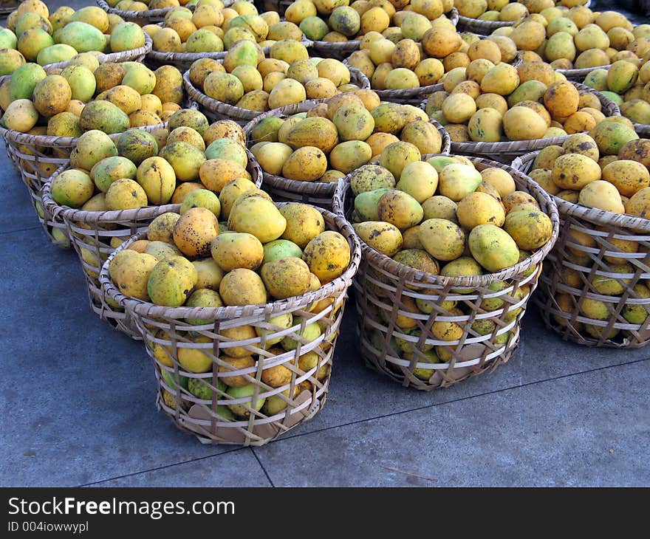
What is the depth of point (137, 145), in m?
2.488
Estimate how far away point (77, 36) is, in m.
3.484
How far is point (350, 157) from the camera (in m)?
2.623
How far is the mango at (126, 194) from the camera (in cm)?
229.1
